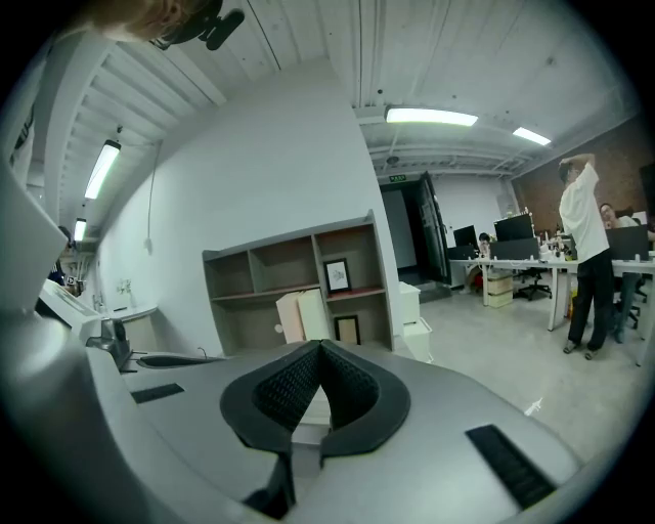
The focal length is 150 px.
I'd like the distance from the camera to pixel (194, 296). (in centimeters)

~84.8 cm.

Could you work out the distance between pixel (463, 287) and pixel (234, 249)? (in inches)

~153.2 in.

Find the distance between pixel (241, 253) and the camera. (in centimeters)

~69.0 cm.

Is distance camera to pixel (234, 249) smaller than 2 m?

Yes.

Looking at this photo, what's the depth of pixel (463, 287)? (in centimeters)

~260.1 cm.

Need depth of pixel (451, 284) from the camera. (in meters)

~2.474 m.

